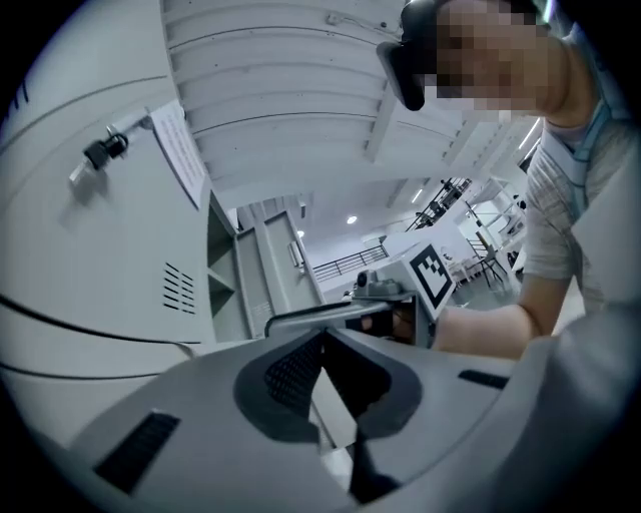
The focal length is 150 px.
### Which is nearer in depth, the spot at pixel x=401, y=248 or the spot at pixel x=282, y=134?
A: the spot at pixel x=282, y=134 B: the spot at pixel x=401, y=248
A

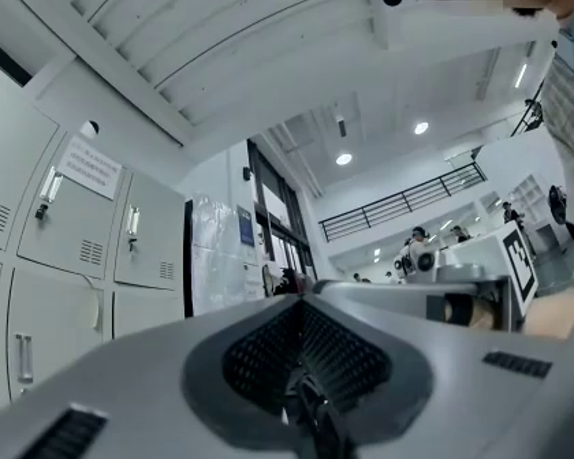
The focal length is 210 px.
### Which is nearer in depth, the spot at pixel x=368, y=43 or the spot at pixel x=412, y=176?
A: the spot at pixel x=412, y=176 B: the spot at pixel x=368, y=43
B

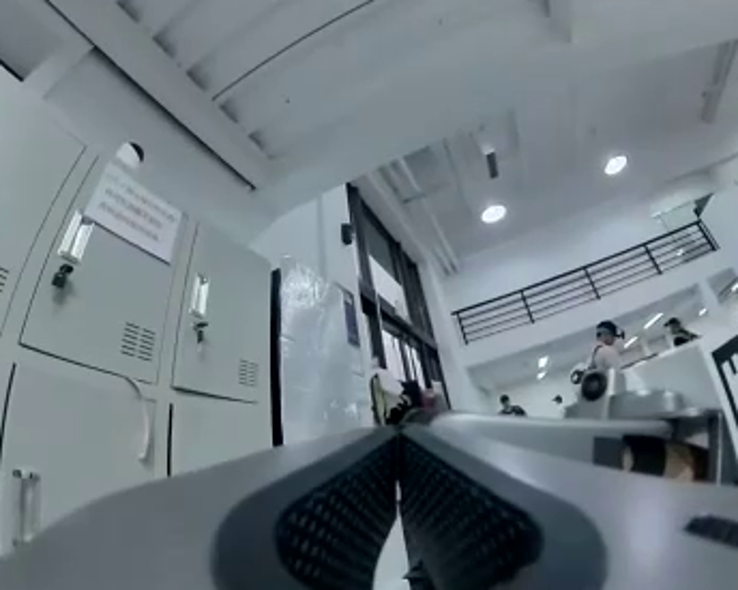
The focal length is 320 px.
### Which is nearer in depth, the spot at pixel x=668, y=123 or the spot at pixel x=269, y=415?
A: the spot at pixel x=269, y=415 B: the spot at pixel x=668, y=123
A

